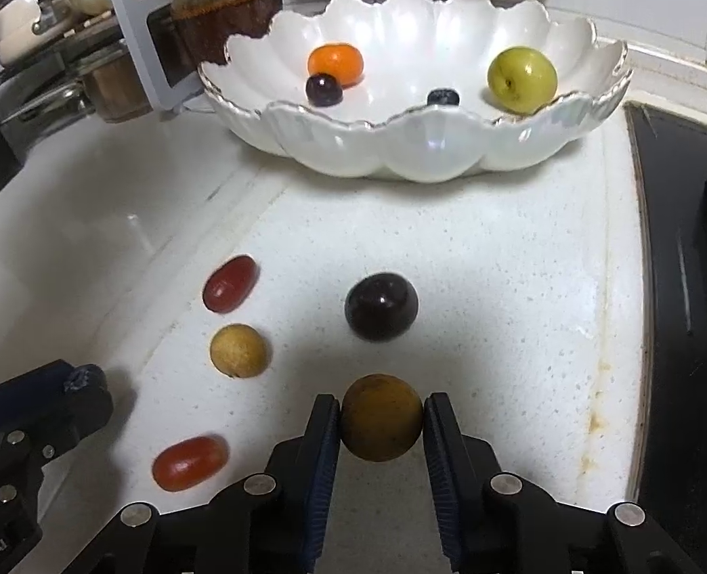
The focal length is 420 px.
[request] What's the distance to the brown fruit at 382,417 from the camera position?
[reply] About 4.4 inches.
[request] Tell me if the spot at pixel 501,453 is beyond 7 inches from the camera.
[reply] No.
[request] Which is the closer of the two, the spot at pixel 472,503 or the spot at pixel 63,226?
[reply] The spot at pixel 472,503.
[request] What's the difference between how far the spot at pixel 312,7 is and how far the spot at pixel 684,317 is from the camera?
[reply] About 10.1 inches.
